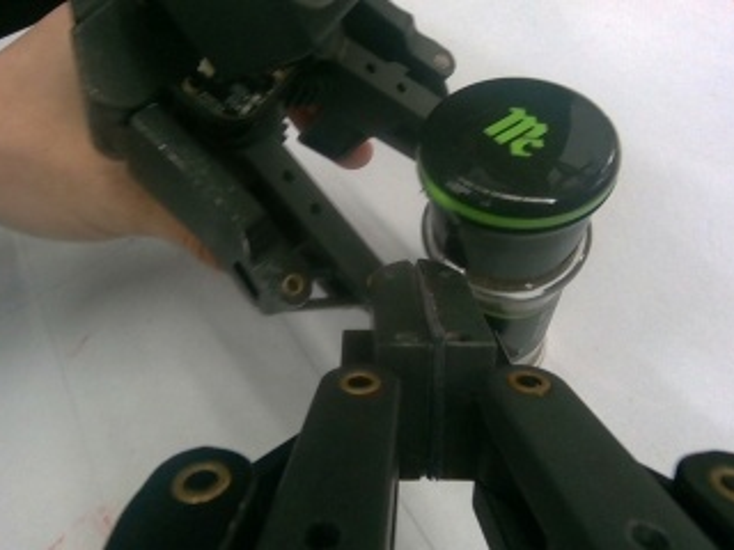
Q: Compared with point (721, 44), is point (492, 221) closer to the camera? Answer yes or no.
A: yes
Q: Point to the glossy black cap.
A: (517, 143)
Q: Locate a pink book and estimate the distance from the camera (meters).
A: no pink book in this image
Q: Camera-to-point (365, 127) range? Give it in meters. Digits only.
A: 0.151
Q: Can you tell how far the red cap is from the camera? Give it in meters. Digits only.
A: not in this picture
